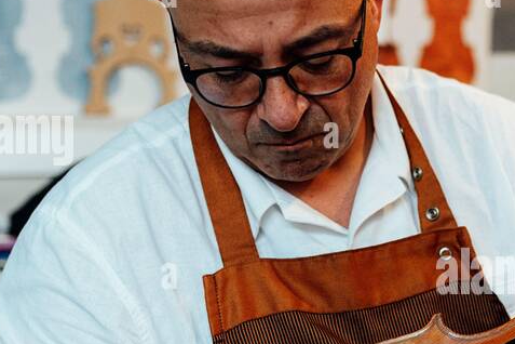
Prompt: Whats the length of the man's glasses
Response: 0.13 metres

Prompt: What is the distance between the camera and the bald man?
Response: 1.28 metres

